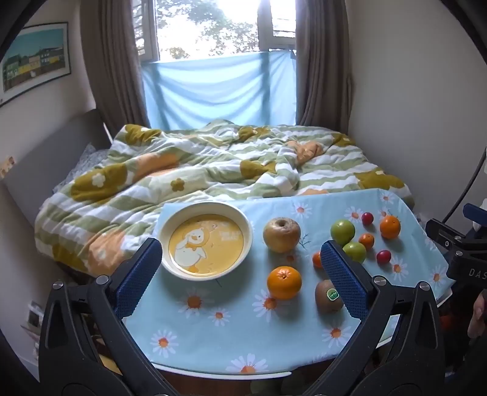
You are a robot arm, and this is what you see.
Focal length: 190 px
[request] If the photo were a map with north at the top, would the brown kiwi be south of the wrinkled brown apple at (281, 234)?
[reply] Yes.
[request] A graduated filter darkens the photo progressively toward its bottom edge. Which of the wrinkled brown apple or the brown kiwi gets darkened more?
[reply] The brown kiwi.
